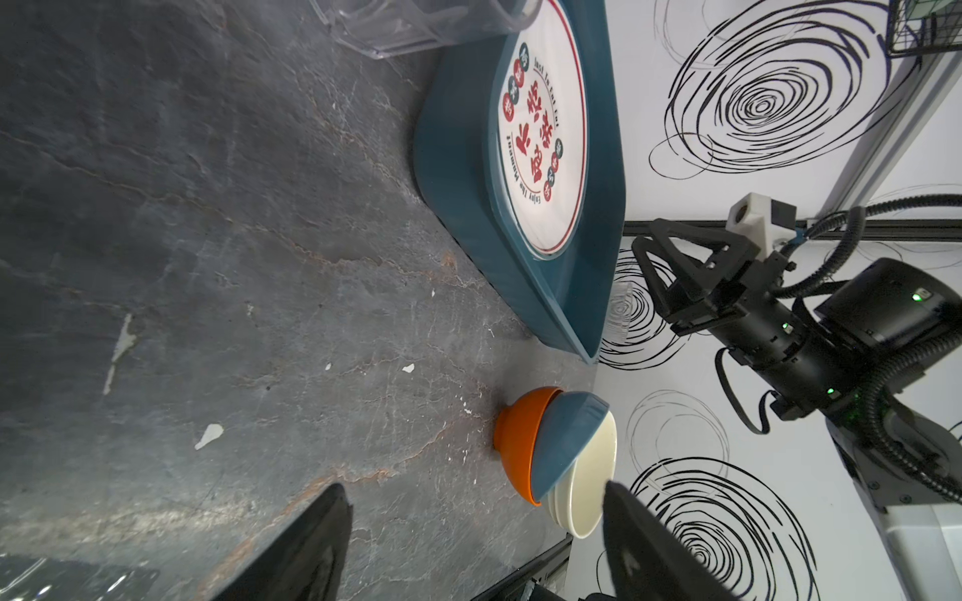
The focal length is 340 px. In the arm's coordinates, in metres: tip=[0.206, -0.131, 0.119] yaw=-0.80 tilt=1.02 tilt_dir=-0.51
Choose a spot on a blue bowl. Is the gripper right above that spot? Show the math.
Blue bowl: pixel (572, 418)
Spot straight below the gripper: (260, 392)
Error right in the picture ≈ 0.217 m
Error up in the picture ≈ -0.092 m
Picture right, in the arm's axes = (cos(yaw), sin(yaw)) = (cos(-0.80), sin(-0.80)) = (0.697, -0.717)
Picture up, in the arm's axes = (-sin(yaw), cos(yaw)) = (0.717, 0.697)
Move = error right × picture right + error up × picture up = 0.217 × (0.697, -0.717) + (-0.092) × (0.717, 0.697) = (0.085, -0.220) m
New position = tip + move = (0.206, -0.131) + (0.085, -0.220) = (0.291, -0.351) m
Distance to move = √(0.085² + (-0.220)²) = 0.236 m
Lined up (within 0.02 m)? 0.236 ≥ 0.02, so no
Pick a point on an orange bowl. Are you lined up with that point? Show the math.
Orange bowl: pixel (519, 420)
Spot straight below the gripper: (260, 392)
Error right in the picture ≈ 0.209 m
Error up in the picture ≈ -0.106 m
Picture right, in the arm's axes = (cos(yaw), sin(yaw)) = (cos(-0.80), sin(-0.80)) = (0.697, -0.717)
Picture up, in the arm's axes = (-sin(yaw), cos(yaw)) = (0.717, 0.697)
Move = error right × picture right + error up × picture up = 0.209 × (0.697, -0.717) + (-0.106) × (0.717, 0.697) = (0.070, -0.224) m
New position = tip + move = (0.206, -0.131) + (0.070, -0.224) = (0.276, -0.355) m
Distance to move = √(0.070² + (-0.224)²) = 0.235 m
Lined up (within 0.02 m)? 0.235 ≥ 0.02, so no
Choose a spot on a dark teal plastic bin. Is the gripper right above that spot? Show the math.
Dark teal plastic bin: pixel (452, 146)
Spot straight below the gripper: (260, 392)
Error right in the picture ≈ 0.086 m
Error up in the picture ≈ 0.107 m
Picture right, in the arm's axes = (cos(yaw), sin(yaw)) = (cos(-0.80), sin(-0.80)) = (0.697, -0.717)
Picture up, in the arm's axes = (-sin(yaw), cos(yaw)) = (0.717, 0.697)
Move = error right × picture right + error up × picture up = 0.086 × (0.697, -0.717) + 0.107 × (0.717, 0.697) = (0.137, 0.013) m
New position = tip + move = (0.206, -0.131) + (0.137, 0.013) = (0.343, -0.118) m
Distance to move = √(0.137² + 0.013²) = 0.138 m
Lined up (within 0.02 m)? 0.138 ≥ 0.02, so no
